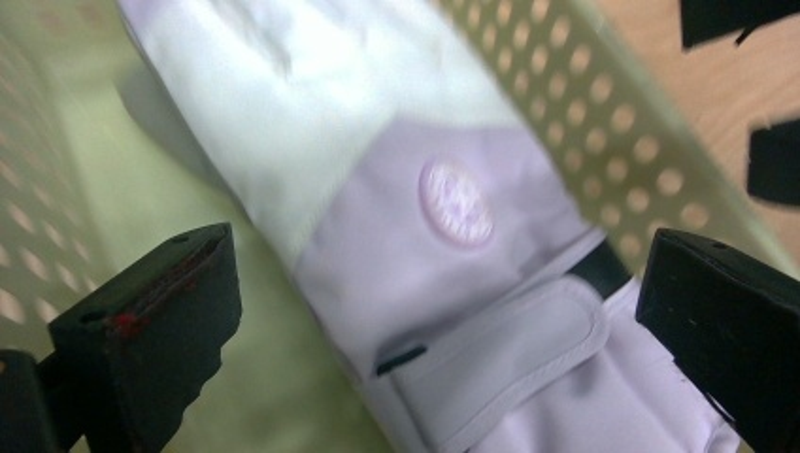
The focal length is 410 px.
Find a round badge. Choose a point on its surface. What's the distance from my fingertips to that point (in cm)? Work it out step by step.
Where the fingertips would meet: at (435, 254), depth ≈ 11.4 cm
Round badge: at (453, 201), depth ≈ 12.2 cm
Forward = object depth − fingertip depth = 12.2 − 11.4 = 0.8 cm
Right of the fingertips ≈ 0.6 cm
Down from the fingertips ≈ -1.5 cm
Total distance = √(forward² + right² + down²) = √(0.8² + 0.6² + (-1.5)²) = 1.8 cm
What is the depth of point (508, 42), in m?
0.193
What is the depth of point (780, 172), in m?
0.087
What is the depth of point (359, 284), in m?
0.114
